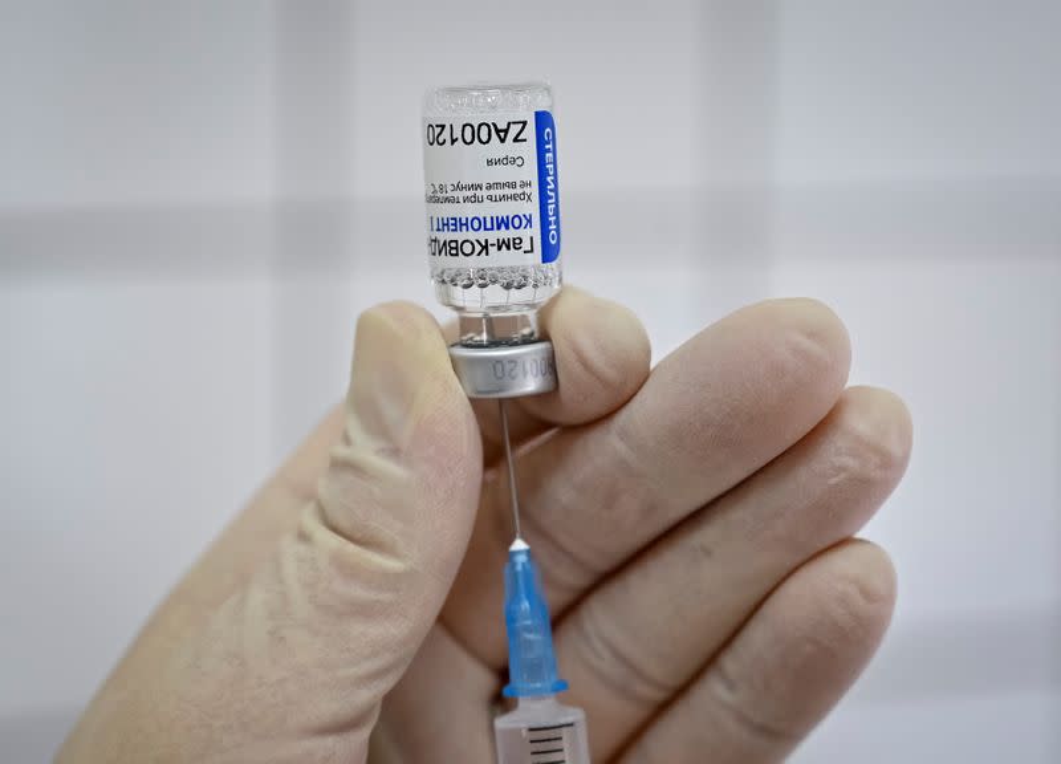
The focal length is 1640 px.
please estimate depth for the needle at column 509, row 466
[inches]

8.3 in

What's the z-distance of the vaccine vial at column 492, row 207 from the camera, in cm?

19.6 cm

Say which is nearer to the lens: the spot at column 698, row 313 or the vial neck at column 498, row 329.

The vial neck at column 498, row 329

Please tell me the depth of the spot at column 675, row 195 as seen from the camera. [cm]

28.5 cm

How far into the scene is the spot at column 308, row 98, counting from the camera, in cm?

27.8 cm

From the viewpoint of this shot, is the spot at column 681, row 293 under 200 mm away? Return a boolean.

False

